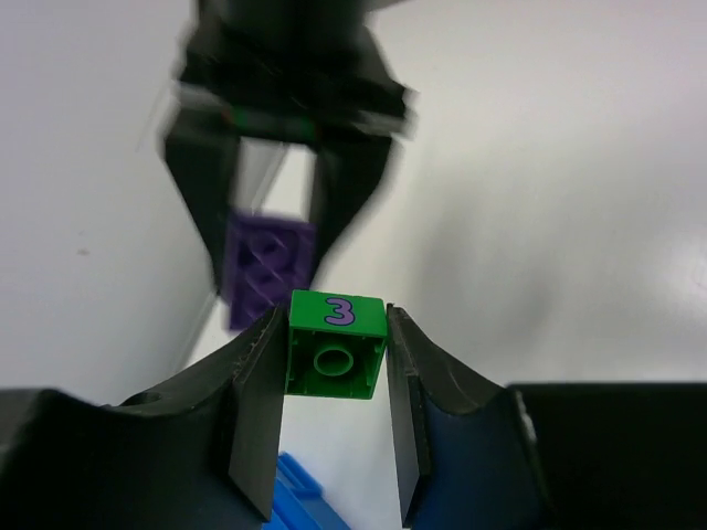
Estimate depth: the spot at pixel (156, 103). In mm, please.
517 mm.

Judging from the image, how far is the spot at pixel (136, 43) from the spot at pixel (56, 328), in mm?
332 mm.

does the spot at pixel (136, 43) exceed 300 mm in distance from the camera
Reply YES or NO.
YES.

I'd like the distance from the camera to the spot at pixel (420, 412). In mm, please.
71 mm.

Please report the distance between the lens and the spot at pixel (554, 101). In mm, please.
341 mm.

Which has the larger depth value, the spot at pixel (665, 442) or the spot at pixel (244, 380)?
The spot at pixel (244, 380).

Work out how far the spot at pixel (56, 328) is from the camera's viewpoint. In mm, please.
468 mm.

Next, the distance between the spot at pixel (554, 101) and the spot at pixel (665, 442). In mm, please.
368 mm.

